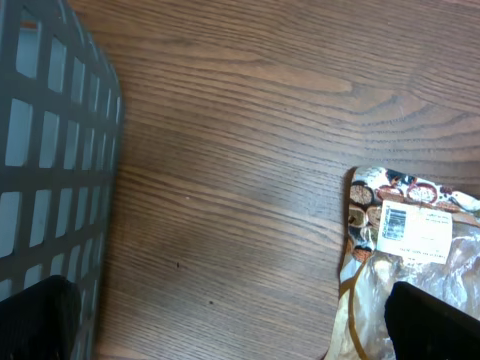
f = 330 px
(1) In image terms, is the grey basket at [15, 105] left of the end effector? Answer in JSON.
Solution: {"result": true}
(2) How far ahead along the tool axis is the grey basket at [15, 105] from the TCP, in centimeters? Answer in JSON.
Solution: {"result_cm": 5.5}
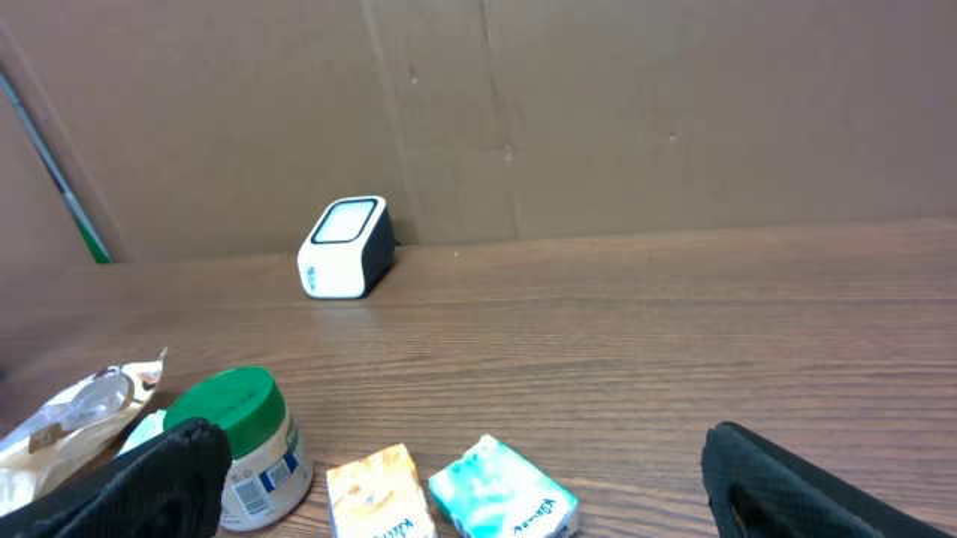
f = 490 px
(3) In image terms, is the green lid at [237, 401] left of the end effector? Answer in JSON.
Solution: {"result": true}
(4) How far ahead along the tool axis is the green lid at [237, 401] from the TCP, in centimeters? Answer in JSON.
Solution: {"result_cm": 16.2}
